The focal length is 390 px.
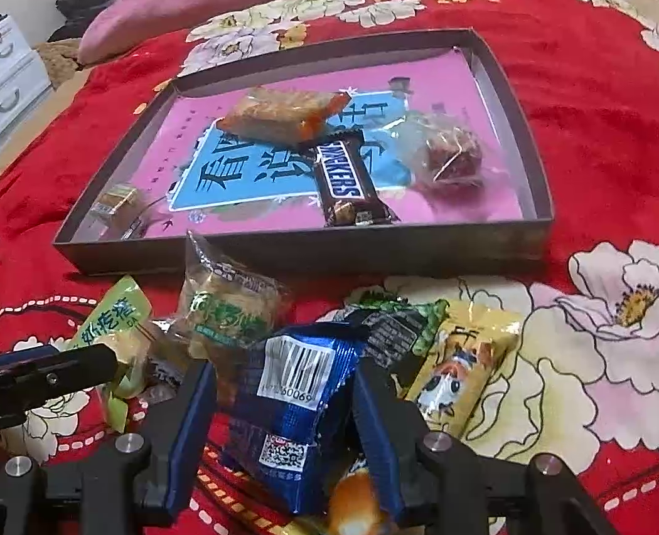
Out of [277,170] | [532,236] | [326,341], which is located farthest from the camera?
[277,170]

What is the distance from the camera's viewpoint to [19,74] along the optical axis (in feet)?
3.445

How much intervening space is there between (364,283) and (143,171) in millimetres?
224

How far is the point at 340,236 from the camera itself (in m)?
0.169

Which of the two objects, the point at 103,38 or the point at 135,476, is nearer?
the point at 135,476

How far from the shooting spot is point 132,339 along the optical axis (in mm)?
171

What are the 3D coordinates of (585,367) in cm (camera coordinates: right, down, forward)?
(10.4, 3.9, 12.7)

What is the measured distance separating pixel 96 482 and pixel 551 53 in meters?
0.387

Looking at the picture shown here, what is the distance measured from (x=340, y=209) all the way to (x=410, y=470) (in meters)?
0.138

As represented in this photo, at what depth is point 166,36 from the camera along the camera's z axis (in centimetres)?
54.4

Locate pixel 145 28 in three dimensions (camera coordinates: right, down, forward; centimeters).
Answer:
(-35.1, -48.1, 59.3)

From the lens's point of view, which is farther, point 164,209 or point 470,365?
point 164,209

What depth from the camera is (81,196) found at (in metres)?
0.247

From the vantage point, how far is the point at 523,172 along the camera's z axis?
18.7 cm

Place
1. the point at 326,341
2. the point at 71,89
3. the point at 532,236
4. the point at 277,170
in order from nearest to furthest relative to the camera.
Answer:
the point at 326,341
the point at 532,236
the point at 277,170
the point at 71,89

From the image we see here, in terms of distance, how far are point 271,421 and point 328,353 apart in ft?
0.099

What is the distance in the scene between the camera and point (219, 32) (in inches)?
19.02

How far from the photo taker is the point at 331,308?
18.4 cm

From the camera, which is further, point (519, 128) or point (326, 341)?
point (519, 128)

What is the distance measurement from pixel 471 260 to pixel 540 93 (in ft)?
0.550

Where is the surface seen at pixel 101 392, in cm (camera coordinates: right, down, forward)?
(-10.9, 6.2, 15.7)

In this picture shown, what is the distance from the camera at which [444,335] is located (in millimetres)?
143
